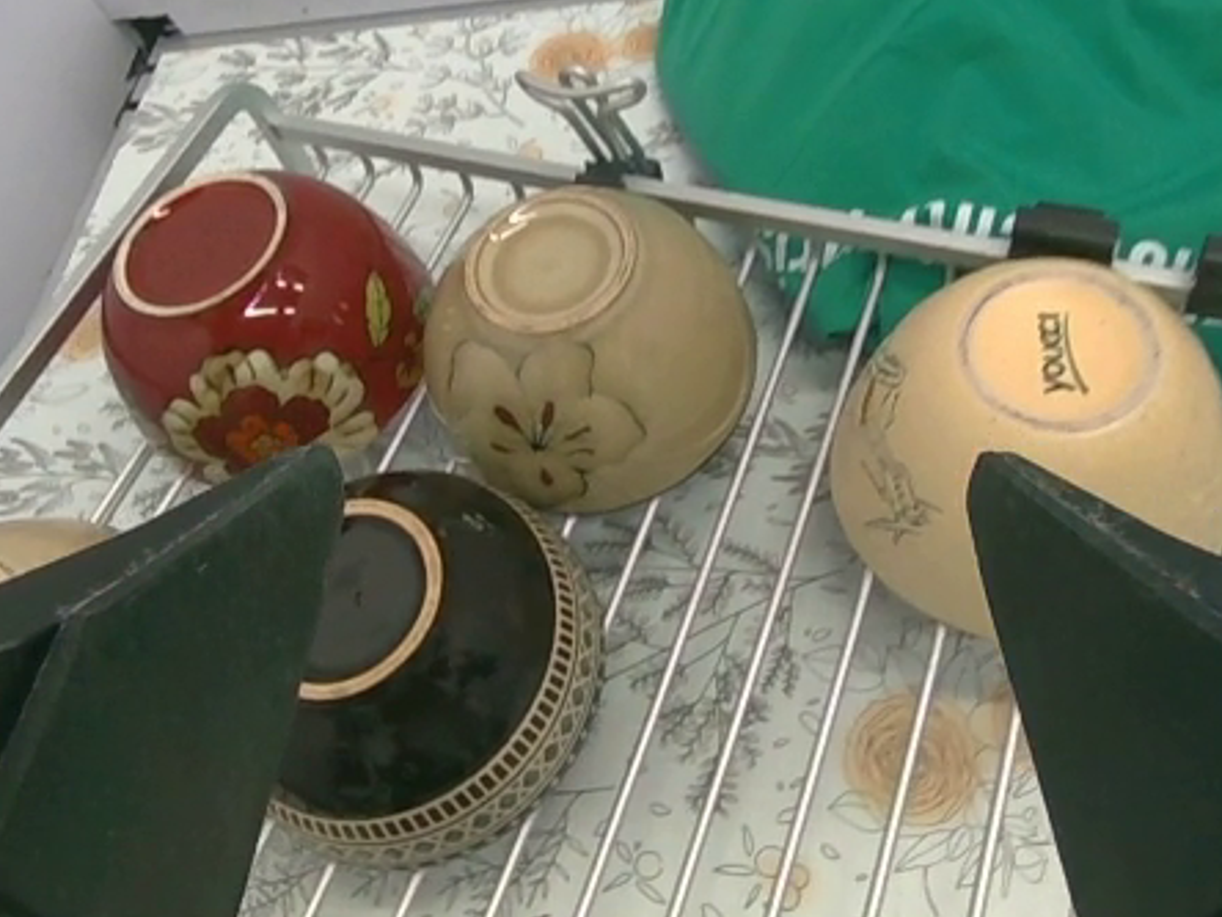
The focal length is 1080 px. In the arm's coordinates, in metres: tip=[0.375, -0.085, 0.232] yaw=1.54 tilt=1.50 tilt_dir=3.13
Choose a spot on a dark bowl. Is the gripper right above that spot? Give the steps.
Dark bowl: pixel (455, 659)
Spot straight below the gripper: (766, 821)
Error right in the picture ≈ -0.070 m
Error up in the picture ≈ 0.020 m
Picture right, in the arm's axes = (cos(yaw), sin(yaw)) = (cos(1.54), sin(1.54)) = (0.031, 1.000)
Picture up, in the arm's axes = (-sin(yaw), cos(yaw)) = (-1.000, 0.031)
Move = error right × picture right + error up × picture up = -0.070 × (0.031, 1.000) + 0.020 × (-1.000, 0.031) = (-0.022, -0.069) m
Goal = tip + move = (0.375, -0.085) + (-0.022, -0.069) = (0.353, -0.154) m
Length of the move = √((-0.022)² + (-0.069)²) = 0.072 m
Lined up (within 0.02 m)? 0.072 ≥ 0.02, so no
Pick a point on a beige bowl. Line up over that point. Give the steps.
Beige bowl: pixel (1049, 362)
Spot straight below the gripper: (766, 821)
Error right in the picture ≈ 0.083 m
Error up in the picture ≈ 0.084 m
Picture right, in the arm's axes = (cos(yaw), sin(yaw)) = (cos(1.54), sin(1.54)) = (0.031, 1.000)
Picture up, in the arm's axes = (-sin(yaw), cos(yaw)) = (-1.000, 0.031)
Move = error right × picture right + error up × picture up = 0.083 × (0.031, 1.000) + 0.084 × (-1.000, 0.031) = (-0.081, 0.086) m
Goal = tip + move = (0.375, -0.085) + (-0.081, 0.086) = (0.294, 0.001) m
Length of the move = √((-0.081)² + 0.086²) = 0.118 m
Lined up already (within 0.02 m)? 0.118 ≥ 0.02, so no
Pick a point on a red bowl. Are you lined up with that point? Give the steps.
Red bowl: pixel (265, 307)
Spot straight below the gripper: (766, 821)
Error right in the picture ≈ -0.141 m
Error up in the picture ≈ 0.130 m
Picture right, in the arm's axes = (cos(yaw), sin(yaw)) = (cos(1.54), sin(1.54)) = (0.031, 1.000)
Picture up, in the arm's axes = (-sin(yaw), cos(yaw)) = (-1.000, 0.031)
Move = error right × picture right + error up × picture up = -0.141 × (0.031, 1.000) + 0.130 × (-1.000, 0.031) = (-0.134, -0.137) m
Goal = tip + move = (0.375, -0.085) + (-0.134, -0.137) = (0.241, -0.222) m
Length of the move = √((-0.134)² + (-0.137)²) = 0.192 m
Lined up (within 0.02 m)? 0.192 ≥ 0.02, so no
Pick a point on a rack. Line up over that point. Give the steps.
Rack: pixel (499, 912)
Spot straight below the gripper: (766, 821)
Error right in the picture ≈ -0.080 m
Error up in the picture ≈ -0.023 m
Picture right, in the arm's axes = (cos(yaw), sin(yaw)) = (cos(1.54), sin(1.54)) = (0.031, 1.000)
Picture up, in the arm's axes = (-sin(yaw), cos(yaw)) = (-1.000, 0.031)
Move = error right × picture right + error up × picture up = -0.080 × (0.031, 1.000) + (-0.023) × (-1.000, 0.031) = (0.021, -0.081) m
Goal = tip + move = (0.375, -0.085) + (0.021, -0.081) = (0.396, -0.166) m
Length of the move = √(0.021² + (-0.081)²) = 0.084 m
Lined up already (within 0.02 m)? 0.084 ≥ 0.02, so no
